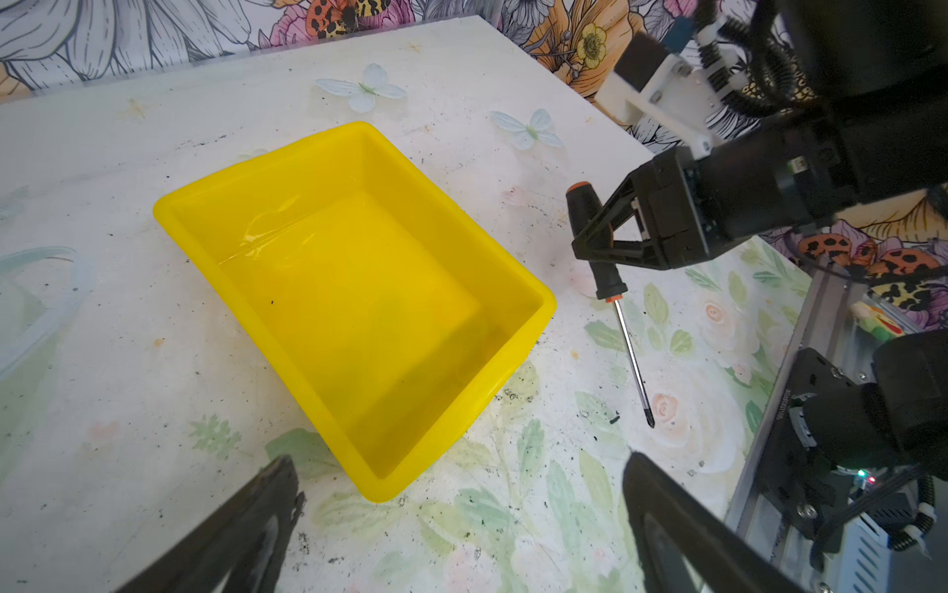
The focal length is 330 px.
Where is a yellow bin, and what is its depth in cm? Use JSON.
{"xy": [393, 314], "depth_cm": 30.1}
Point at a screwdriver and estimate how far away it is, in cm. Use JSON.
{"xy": [584, 204], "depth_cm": 27.8}
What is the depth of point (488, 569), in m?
0.228
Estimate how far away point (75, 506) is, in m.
0.200
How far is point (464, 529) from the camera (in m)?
0.236
